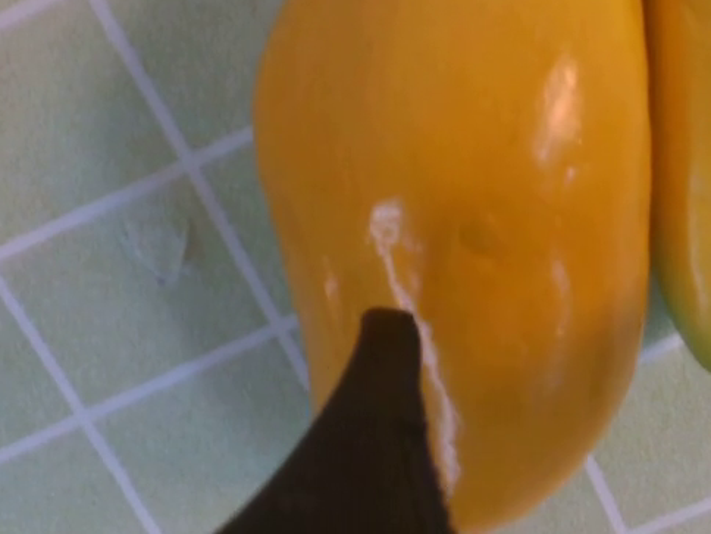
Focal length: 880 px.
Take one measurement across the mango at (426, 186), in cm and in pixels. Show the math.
True size ≈ 6.0 cm
Edges: (268, 194), (649, 177)
Size in pixels = √((649 − 268)² + (194 − 177)²) = 381 px
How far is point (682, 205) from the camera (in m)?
0.151
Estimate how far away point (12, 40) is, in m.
0.176
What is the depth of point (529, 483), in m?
0.142
